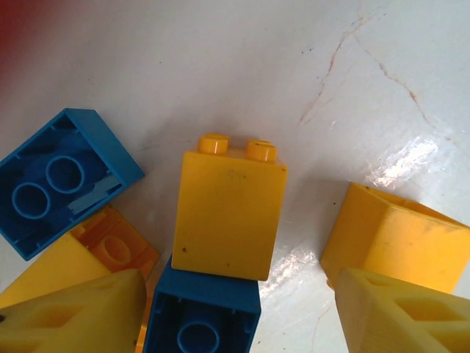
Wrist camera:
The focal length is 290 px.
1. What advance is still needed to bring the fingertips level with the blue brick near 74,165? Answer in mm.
25
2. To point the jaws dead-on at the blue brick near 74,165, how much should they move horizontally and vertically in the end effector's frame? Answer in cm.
6.0 left and 3.0 up
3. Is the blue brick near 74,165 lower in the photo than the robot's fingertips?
no
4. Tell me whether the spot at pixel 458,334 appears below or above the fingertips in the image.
below
